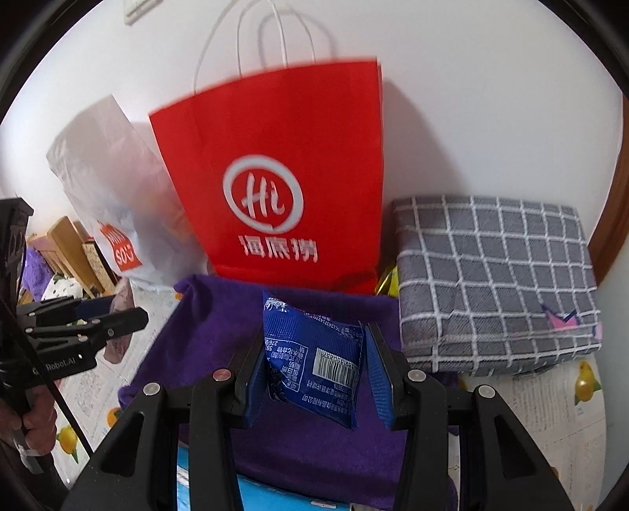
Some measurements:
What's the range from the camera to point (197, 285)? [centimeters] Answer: 31.3 cm
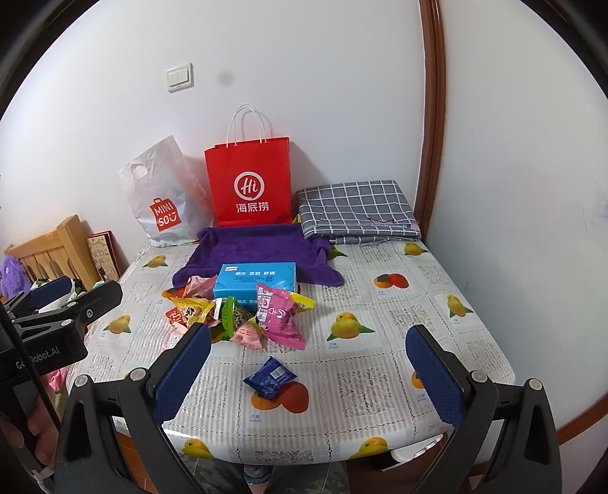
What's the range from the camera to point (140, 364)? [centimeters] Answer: 31.4 cm
